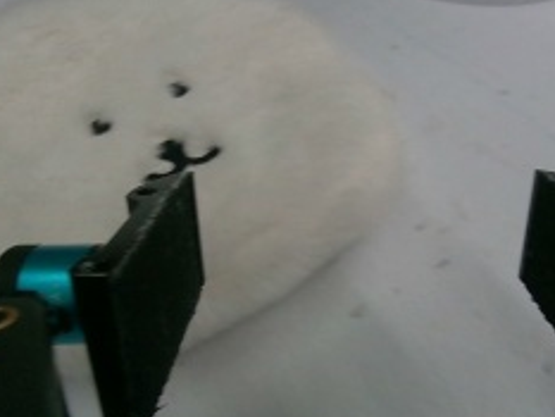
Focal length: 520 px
Depth estimate for the plush seen at x=55, y=153, please.
16.0 centimeters

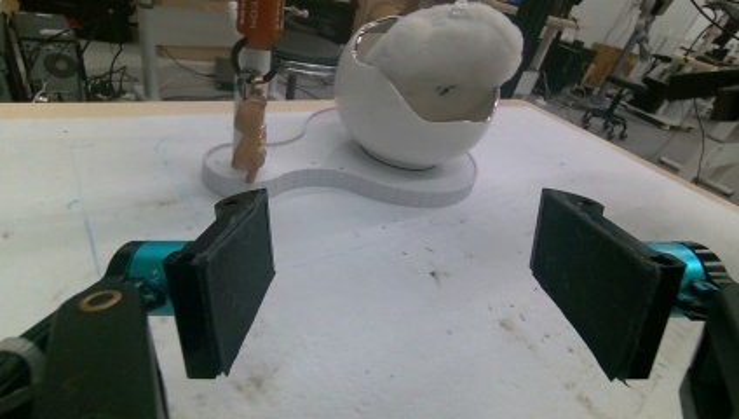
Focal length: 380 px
Depth estimate for the small brown bear charm seen at x=248, y=142, please.
25.8 centimeters

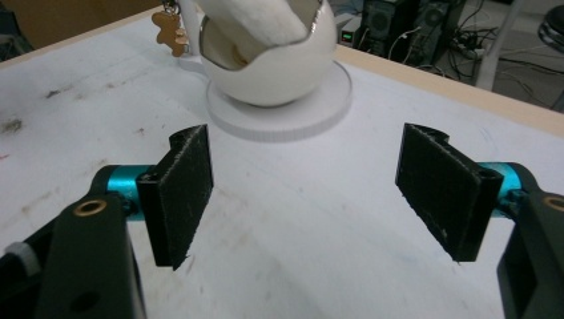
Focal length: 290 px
Depth estimate for the surface at x=33, y=164, please.
28.3 centimeters

